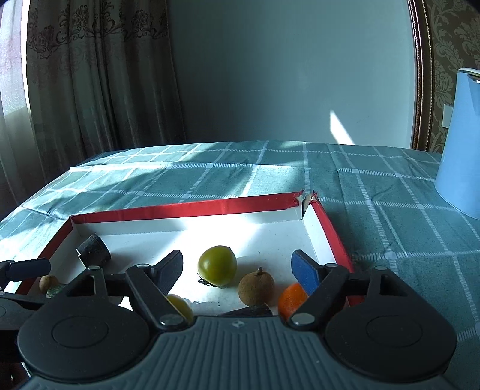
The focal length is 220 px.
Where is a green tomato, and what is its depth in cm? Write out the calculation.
Position in the image: (217, 265)
Edges: (214, 287), (219, 245)
Size in pixels = sqrt((219 - 214)^2 + (287 - 245)^2) = 42 px
True size: about 3.7 cm
Depth = focal length * true size / size in pixels = 220 * 3.7 / 42 = 19.4 cm
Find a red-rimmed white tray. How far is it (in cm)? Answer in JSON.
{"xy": [186, 208], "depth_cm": 25.4}
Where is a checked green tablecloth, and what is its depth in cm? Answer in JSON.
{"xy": [390, 225], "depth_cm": 23.0}
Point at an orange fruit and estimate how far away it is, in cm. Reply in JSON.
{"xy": [291, 300], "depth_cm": 13.8}
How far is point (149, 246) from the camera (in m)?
0.240
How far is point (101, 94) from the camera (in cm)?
79.1
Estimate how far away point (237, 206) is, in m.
0.253
